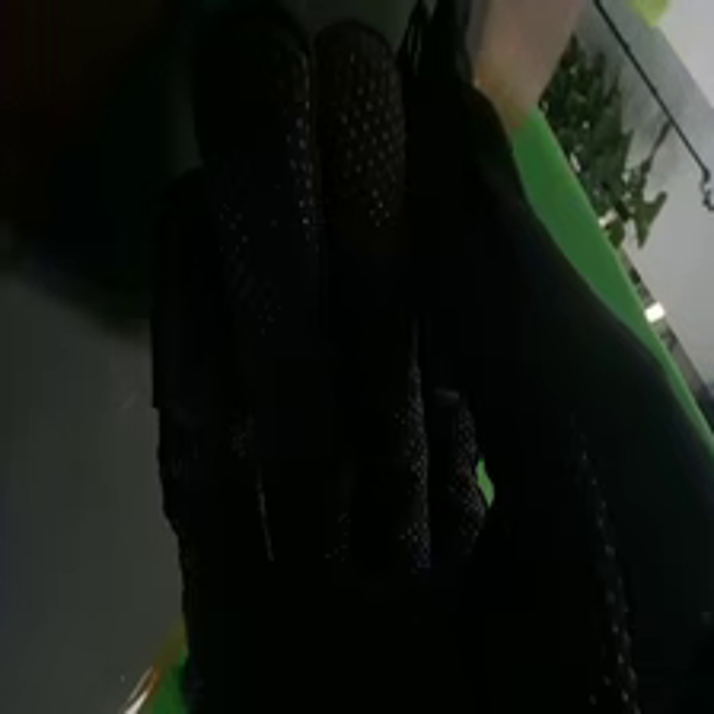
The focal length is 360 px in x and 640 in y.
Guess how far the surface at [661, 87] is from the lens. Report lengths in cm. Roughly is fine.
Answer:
Maybe 232 cm.
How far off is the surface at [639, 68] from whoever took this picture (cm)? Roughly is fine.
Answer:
Its depth is about 233 cm.
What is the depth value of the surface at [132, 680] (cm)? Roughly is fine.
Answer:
Its depth is about 34 cm.
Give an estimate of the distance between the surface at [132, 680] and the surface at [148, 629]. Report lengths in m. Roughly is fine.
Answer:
Around 0.07 m.
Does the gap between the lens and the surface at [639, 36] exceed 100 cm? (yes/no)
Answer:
Yes.
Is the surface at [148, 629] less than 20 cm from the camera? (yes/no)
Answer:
No.
